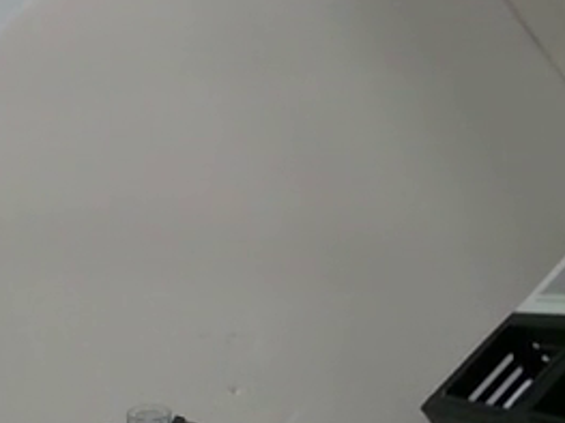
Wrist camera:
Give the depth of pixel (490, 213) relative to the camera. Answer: 34.6 in
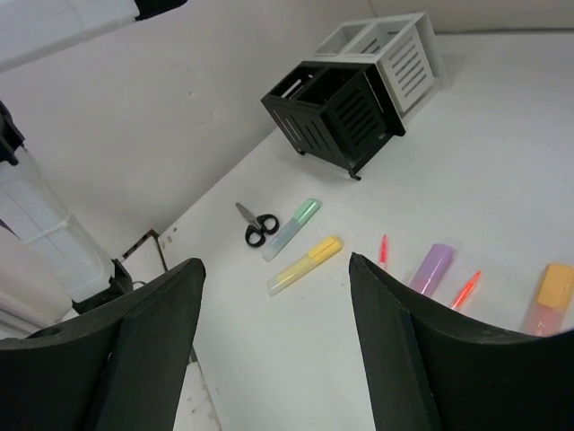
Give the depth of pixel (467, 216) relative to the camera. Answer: 15.7 in
